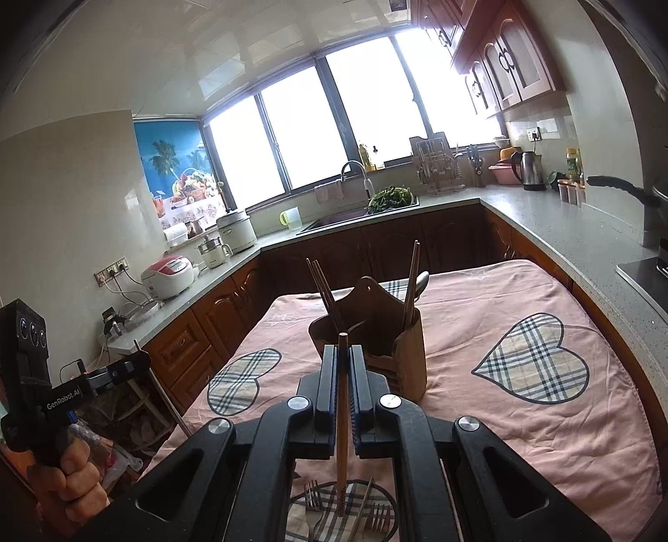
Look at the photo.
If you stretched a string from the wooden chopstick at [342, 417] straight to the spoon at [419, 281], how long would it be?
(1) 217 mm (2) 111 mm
(1) 217 mm

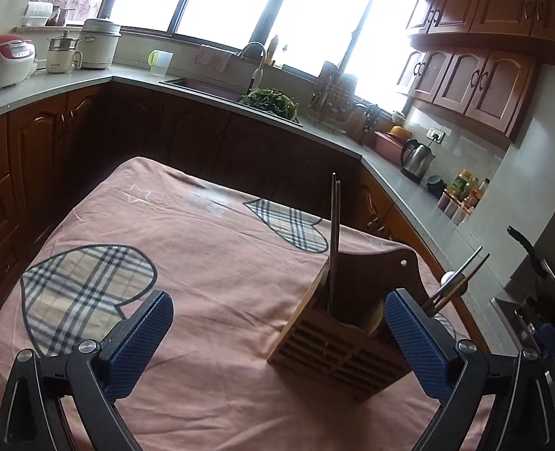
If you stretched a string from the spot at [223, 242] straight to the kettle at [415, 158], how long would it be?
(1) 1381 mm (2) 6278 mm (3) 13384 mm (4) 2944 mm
(1) 1381 mm

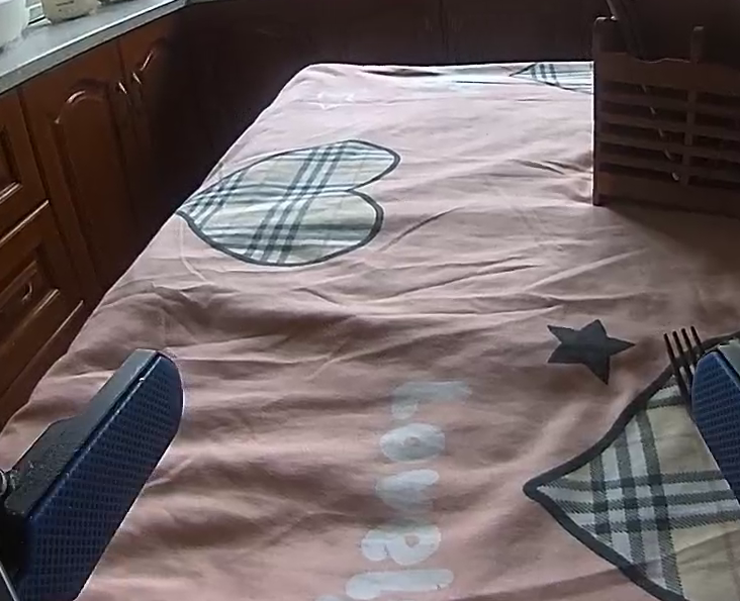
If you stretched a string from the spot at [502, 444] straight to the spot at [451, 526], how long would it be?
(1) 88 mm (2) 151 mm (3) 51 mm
(3) 51 mm

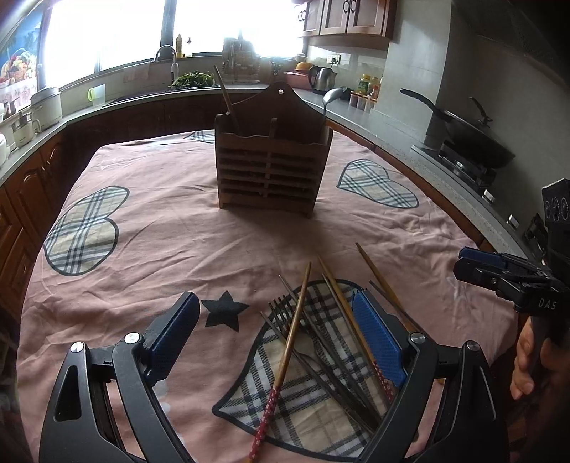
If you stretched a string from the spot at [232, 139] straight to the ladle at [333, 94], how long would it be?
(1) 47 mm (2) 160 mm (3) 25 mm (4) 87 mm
(2) 160 mm

